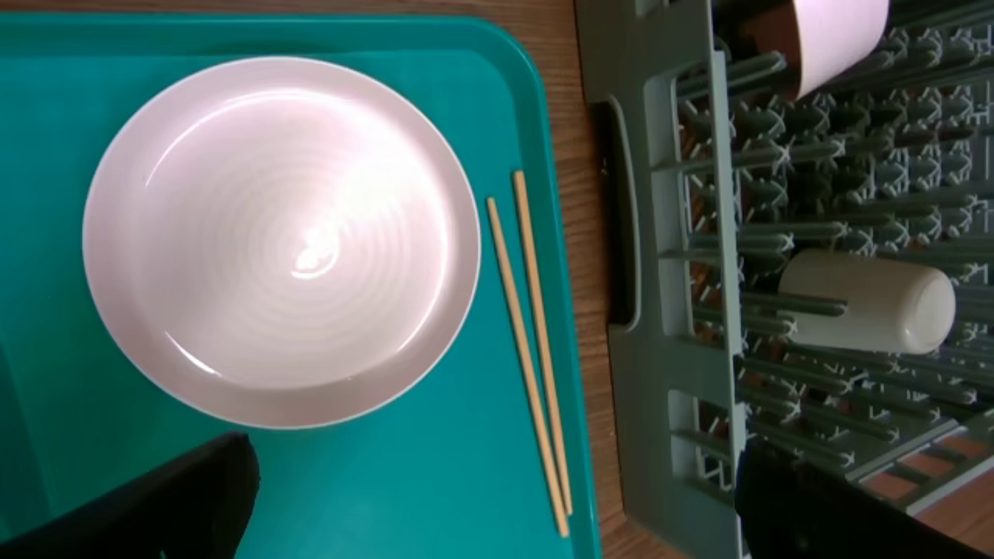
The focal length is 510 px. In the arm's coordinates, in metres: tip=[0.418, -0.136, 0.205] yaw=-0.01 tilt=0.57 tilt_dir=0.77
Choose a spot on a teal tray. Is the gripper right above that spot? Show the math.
Teal tray: at (412, 482)
Spot straight below the gripper: (344, 319)
Error right in the image ≈ 0.039 m
Error up in the image ≈ -0.103 m
Image right, in the arm's axes = (cos(yaw), sin(yaw)) = (cos(-0.01), sin(-0.01)) = (1.000, -0.010)
Image up, in the arm's axes = (-sin(yaw), cos(yaw)) = (0.010, 1.000)
Move = error right × image right + error up × image up = 0.039 × (1.000, -0.010) + (-0.103) × (0.010, 1.000) = (0.038, -0.103) m
Target = tip + move = (0.418, -0.136) + (0.038, -0.103) = (0.456, -0.239) m
Distance to move = √(0.038² + (-0.103)²) = 0.110 m
Lined up (within 0.02 m)? 0.110 ≥ 0.02, so no
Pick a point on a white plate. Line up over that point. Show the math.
White plate: at (281, 222)
Spot straight below the gripper: (344, 319)
Error right in the image ≈ -0.031 m
Error up in the image ≈ 0.052 m
Image right, in the arm's axes = (cos(yaw), sin(yaw)) = (cos(-0.01), sin(-0.01)) = (1.000, -0.010)
Image up, in the arm's axes = (-sin(yaw), cos(yaw)) = (0.010, 1.000)
Move = error right × image right + error up × image up = -0.031 × (1.000, -0.010) + 0.052 × (0.010, 1.000) = (-0.030, 0.052) m
Target = tip + move = (0.418, -0.136) + (-0.030, 0.052) = (0.388, -0.084) m
Distance to move = √((-0.030)² + 0.052²) = 0.060 m
Lined up before the move (within 0.02 m)? 0.060 ≥ 0.02, so no
